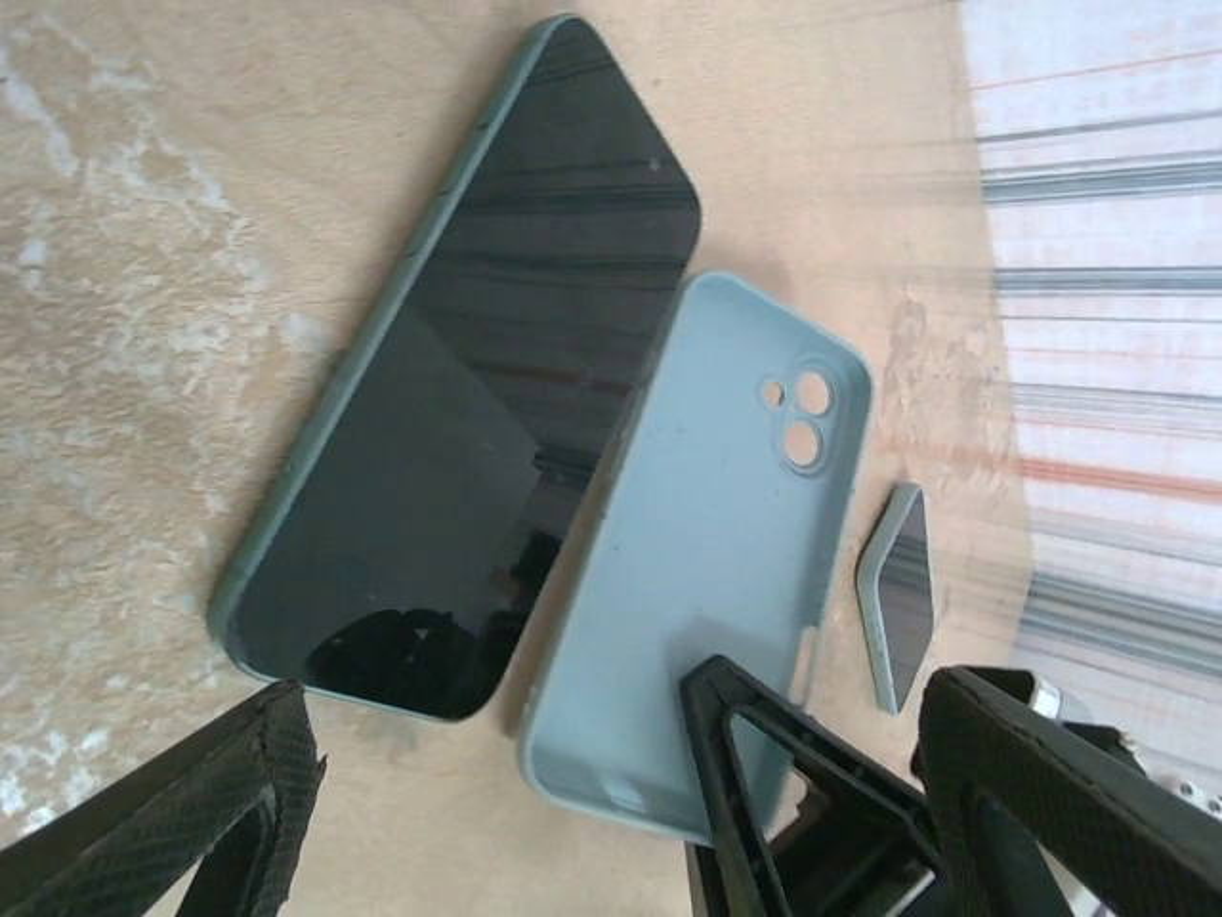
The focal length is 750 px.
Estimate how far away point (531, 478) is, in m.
0.171
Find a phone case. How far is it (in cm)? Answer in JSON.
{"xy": [711, 558], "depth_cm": 20.8}
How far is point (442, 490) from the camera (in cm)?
15.1
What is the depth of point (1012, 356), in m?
0.582
